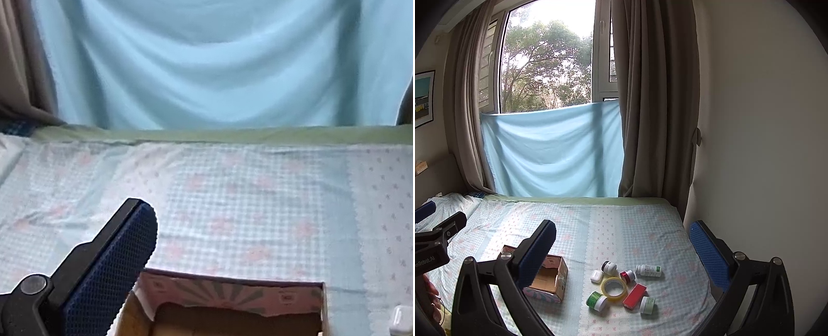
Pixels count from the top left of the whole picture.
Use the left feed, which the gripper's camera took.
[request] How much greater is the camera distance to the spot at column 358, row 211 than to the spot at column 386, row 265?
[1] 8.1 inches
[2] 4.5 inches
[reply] 2
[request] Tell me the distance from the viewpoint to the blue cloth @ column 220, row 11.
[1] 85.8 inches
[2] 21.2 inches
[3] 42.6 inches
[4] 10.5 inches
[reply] 3
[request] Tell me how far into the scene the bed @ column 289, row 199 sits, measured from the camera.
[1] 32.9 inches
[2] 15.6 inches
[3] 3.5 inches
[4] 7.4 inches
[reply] 1
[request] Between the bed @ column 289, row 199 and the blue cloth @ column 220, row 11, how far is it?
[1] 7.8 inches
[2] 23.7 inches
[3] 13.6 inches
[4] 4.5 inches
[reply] 2
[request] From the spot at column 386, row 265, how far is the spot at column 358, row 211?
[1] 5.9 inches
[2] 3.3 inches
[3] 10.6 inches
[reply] 1
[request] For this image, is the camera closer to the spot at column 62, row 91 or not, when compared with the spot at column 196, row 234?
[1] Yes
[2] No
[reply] 2
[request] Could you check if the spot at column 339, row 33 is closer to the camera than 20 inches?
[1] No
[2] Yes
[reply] 1
